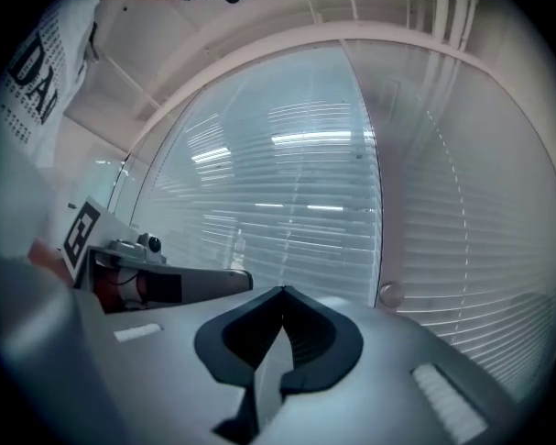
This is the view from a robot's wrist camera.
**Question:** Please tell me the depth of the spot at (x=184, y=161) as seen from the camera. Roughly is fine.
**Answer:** I'd estimate 0.46 metres.

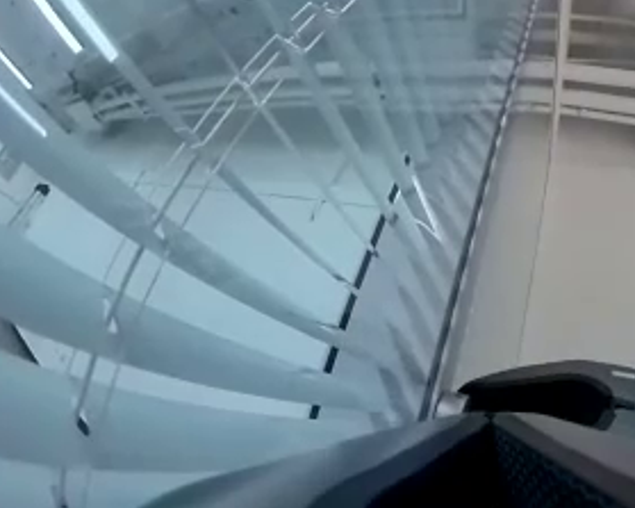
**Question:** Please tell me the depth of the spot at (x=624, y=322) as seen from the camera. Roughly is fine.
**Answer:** I'd estimate 1.05 metres.

